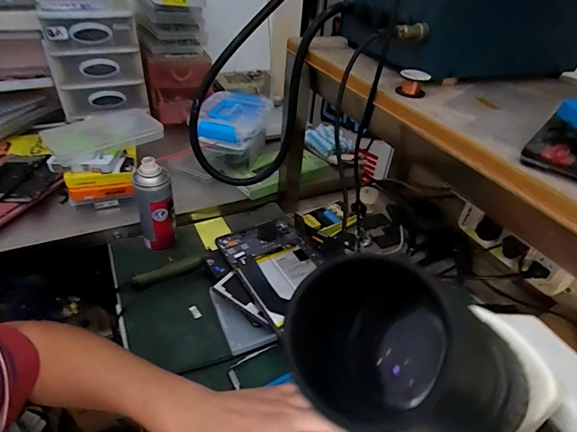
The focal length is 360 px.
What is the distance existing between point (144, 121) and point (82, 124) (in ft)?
0.363

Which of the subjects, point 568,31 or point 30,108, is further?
point 30,108

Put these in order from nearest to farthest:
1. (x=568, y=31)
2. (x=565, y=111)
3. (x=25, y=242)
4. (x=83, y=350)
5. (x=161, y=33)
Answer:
(x=565, y=111) < (x=83, y=350) < (x=568, y=31) < (x=25, y=242) < (x=161, y=33)

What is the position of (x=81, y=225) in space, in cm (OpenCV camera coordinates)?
(-32.1, 1.5, 55.7)

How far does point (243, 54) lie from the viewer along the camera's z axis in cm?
90.7

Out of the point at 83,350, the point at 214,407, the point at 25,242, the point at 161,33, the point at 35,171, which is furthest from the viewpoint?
the point at 161,33

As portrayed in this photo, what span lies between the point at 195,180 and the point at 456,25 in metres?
0.489

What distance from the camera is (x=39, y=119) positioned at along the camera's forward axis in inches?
29.77

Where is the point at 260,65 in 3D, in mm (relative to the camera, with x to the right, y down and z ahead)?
(-77, -406, 966)

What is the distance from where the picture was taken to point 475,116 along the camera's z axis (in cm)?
33.6

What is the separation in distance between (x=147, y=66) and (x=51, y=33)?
165 millimetres

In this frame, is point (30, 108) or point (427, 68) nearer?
point (427, 68)

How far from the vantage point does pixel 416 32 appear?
1.167 feet

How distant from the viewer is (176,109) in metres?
0.799

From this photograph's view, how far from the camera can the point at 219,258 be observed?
1.759ft

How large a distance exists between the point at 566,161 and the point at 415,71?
0.550 ft

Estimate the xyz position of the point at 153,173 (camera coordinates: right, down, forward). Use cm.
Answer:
(-18.9, -5.9, 50.2)

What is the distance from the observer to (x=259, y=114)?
69.9 centimetres

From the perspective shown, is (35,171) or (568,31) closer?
(568,31)

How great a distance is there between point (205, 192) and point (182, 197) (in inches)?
1.97

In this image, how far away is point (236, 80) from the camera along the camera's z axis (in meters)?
0.985

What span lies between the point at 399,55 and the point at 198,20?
0.529m

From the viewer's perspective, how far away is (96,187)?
0.579m
